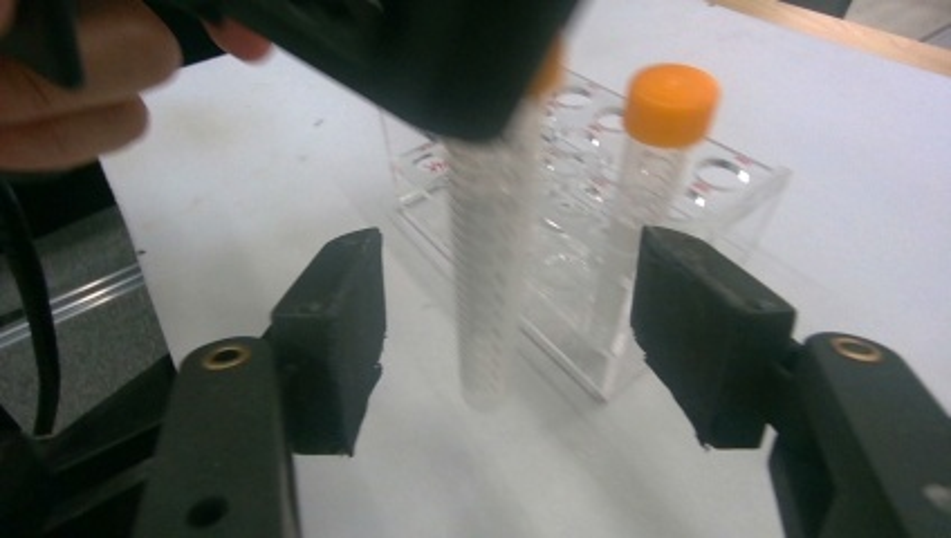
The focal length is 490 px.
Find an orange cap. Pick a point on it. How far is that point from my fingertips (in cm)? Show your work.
Where the fingertips would meet: pixel (513, 297), depth ≈ 11.2 cm
Orange cap: pixel (671, 90), depth ≈ 11.2 cm
Forward = object depth − fingertip depth = 11.2 − 11.2 = 0.0 cm
Right of the fingertips ≈ 3.7 cm
Down from the fingertips ≈ -4.8 cm
Total distance = √(forward² + right² + down²) = √(0.0² + 3.7² + (-4.8)²) = 6.1 cm
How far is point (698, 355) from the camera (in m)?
0.085
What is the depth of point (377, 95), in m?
0.062
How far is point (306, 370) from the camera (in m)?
0.072
